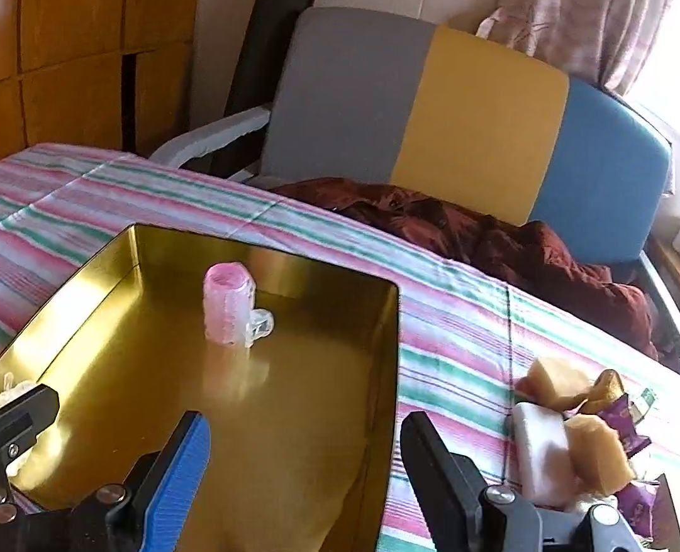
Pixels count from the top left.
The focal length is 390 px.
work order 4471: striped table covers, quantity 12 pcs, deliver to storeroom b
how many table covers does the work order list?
12 pcs
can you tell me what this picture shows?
a gripper reaches over a table with a striped cloth, where a shiny gold tray holds a small pink cylinder and a pile of assorted items sits to the right, with a grey, yellow and blue seat behind.
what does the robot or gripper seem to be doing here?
handling small items around a tray
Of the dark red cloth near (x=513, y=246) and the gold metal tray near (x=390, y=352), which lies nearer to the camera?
The gold metal tray.
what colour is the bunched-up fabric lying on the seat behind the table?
dark reddish brown
